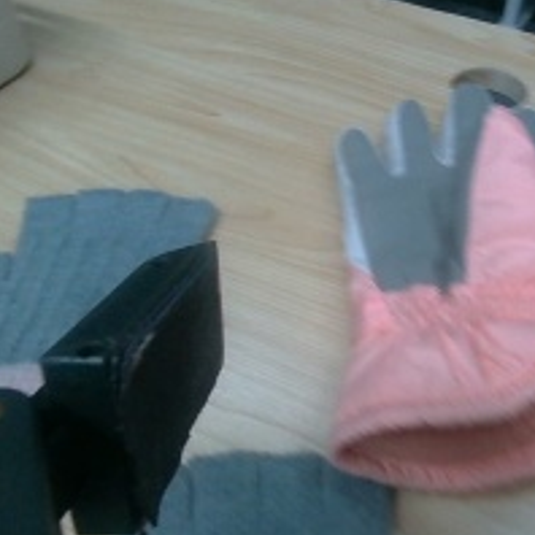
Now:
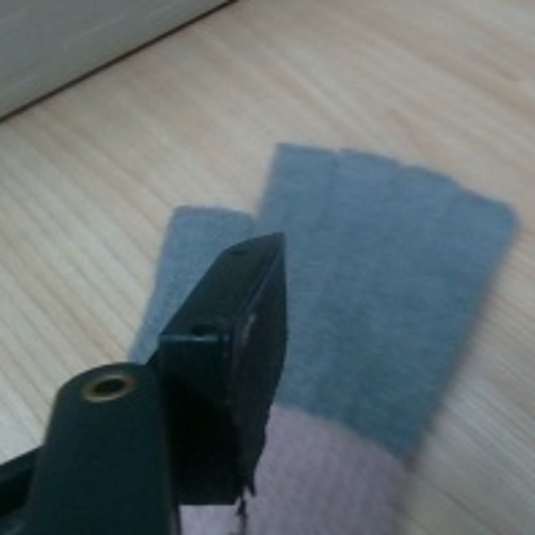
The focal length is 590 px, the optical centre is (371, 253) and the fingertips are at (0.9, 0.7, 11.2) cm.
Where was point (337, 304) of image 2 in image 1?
[78, 292]
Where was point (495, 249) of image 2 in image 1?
[198, 231]
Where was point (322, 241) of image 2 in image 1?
[66, 255]
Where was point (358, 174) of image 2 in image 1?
[92, 205]
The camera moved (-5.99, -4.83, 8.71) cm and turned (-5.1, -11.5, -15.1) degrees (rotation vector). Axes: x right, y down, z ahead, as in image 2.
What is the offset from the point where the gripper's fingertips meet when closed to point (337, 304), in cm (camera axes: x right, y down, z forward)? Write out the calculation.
In image 1: (78, 292)
Lens distortion: small
With the camera's turn undone = (78, 292) rotated by (5.1, 11.5, 15.1) degrees = (219, 182)
Shift in y = 182 - 304 = -122 px
Pixels from centre = 182 - 253 = -71 px
Depth = (focal length * move down - pixels from centre * move ahead) / shift = (590 * (-4.83) - (-71) * 8.71) / (-122) = (-2849.7 - (-618.41)) / (-122) = -2231.29 / (-122) = 18.3 cm
Right of the camera = (x - centre x) * depth / focal length = (337 - 371) * 18.3 / 590 = -1.1 cm
Down from the camera = (y - centre y) * depth / focal length = (304 - 253) * 18.3 / 590 = 1.6 cm
From the fingertips = (right, down, depth) - fingertips = (-1.1, 1.6, 18.3) - (0.9, 0.7, 11.2) = (-2.0, 0.9, 7.1) cm
Would closing now pinch that exact spot? no
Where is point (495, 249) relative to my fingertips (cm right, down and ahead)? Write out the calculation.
In image 1: (198, 231)
Lens distortion: small
With the camera's turn undone = (198, 231) rotated by (5.1, 11.5, 15.1) degrees = (337, 152)
Shift in x = 337 - 495 = -158 px
Pixels from centre = 337 - 371 = -34 px
Depth = (focal length * move right - pixels from centre * move ahead) / shift = (590 * (-5.99) - (-34) * 8.71) / (-158) = (-3534.1 - (-296.14)) / (-158) = -3237.96 / (-158) = 20.5 cm
Right of the camera = (x - centre x) * depth / focal length = (495 - 371) * 20.5 / 590 = 4.3 cm
Down from the camera = (y - centre y) * depth / focal length = (249 - 253) * 20.5 / 590 = -0.1 cm
From the fingertips = (right, down, depth) - fingertips = (4.3, -0.1, 20.5) - (0.9, 0.7, 11.2) = (3.4, -0.8, 9.3) cm
Would closing now pinch that exact spot? no
